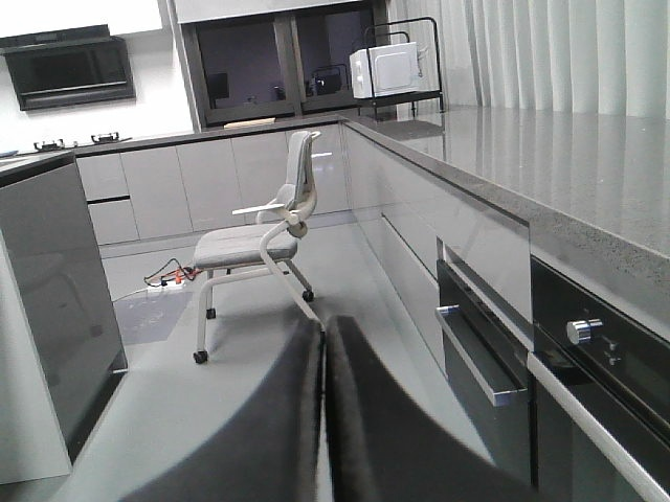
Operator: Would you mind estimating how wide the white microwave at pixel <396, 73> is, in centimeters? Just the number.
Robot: 24.6
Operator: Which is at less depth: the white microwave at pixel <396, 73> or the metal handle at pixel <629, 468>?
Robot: metal handle
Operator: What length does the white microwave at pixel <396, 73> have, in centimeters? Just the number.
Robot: 37.6
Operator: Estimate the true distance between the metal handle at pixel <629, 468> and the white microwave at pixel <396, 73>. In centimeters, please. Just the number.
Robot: 236.9
